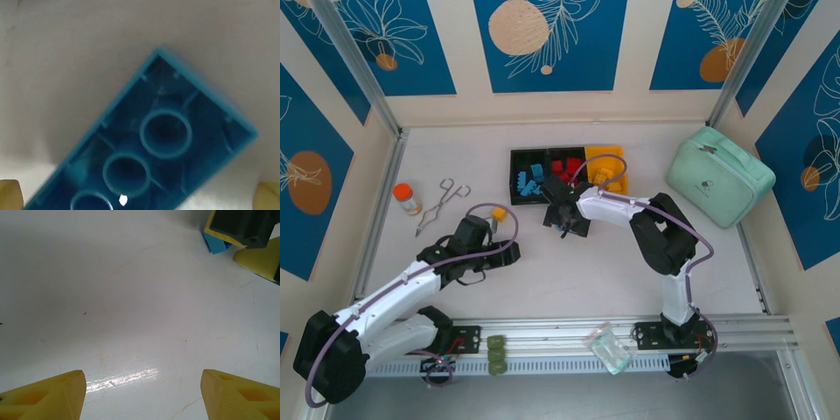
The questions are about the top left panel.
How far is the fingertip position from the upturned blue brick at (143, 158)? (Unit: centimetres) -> 2.5 cm
